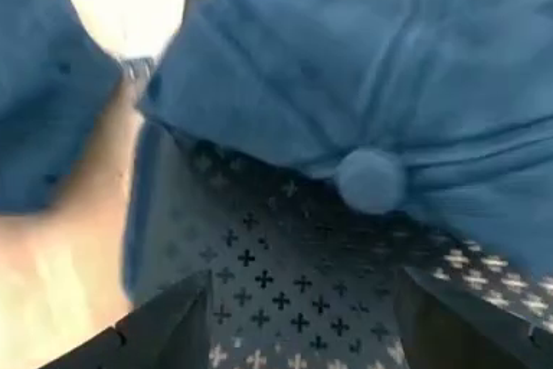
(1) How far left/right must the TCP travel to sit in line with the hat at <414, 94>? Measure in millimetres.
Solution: right: 27
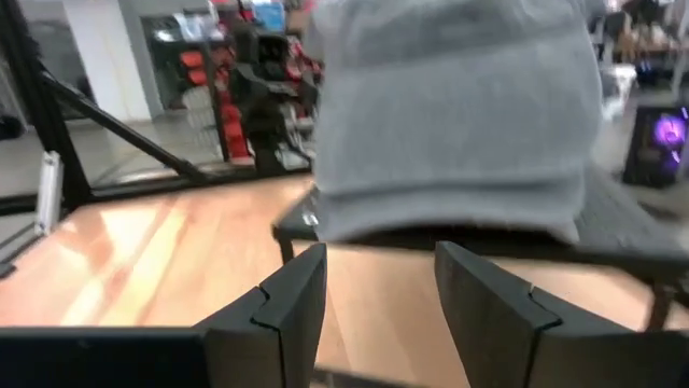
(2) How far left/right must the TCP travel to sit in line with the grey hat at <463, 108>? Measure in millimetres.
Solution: right: 44
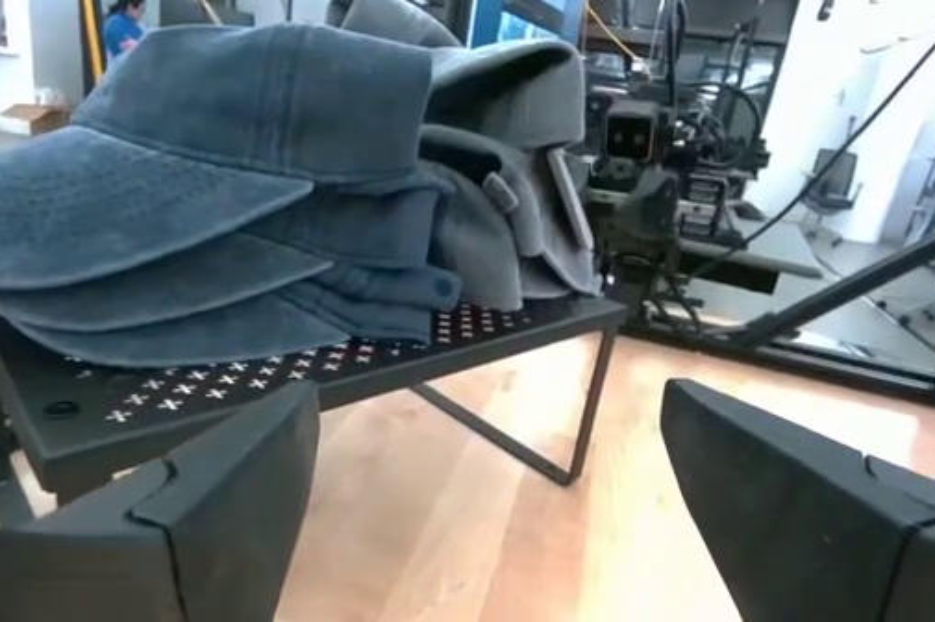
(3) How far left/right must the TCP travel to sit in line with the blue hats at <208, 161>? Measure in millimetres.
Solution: left: 92
